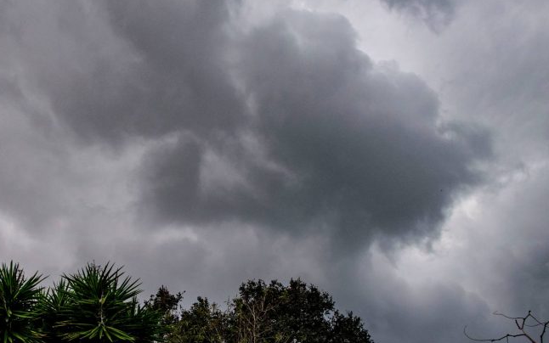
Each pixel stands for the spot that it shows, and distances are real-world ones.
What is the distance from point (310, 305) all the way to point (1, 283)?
11.8 meters

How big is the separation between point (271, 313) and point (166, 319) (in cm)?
349

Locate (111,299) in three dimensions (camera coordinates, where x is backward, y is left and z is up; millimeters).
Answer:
(-12604, 3422, -2716)

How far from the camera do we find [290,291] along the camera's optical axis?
21.0 meters

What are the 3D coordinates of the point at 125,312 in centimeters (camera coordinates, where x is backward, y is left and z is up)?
(-1275, 317, -302)

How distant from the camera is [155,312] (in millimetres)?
13606

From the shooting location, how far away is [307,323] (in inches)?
829

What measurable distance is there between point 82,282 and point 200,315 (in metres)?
7.48

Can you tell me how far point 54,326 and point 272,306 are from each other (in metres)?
8.40

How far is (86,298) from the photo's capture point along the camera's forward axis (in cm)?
1264

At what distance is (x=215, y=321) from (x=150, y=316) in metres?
5.47

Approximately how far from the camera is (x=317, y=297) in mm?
21541

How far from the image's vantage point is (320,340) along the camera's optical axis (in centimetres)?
2067

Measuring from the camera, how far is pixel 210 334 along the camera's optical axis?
18774mm

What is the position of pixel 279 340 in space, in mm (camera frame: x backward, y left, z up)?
(-17634, -124, -4903)

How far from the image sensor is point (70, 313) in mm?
12607

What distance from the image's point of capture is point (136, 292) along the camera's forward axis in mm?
13083

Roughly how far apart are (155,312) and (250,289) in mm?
7902
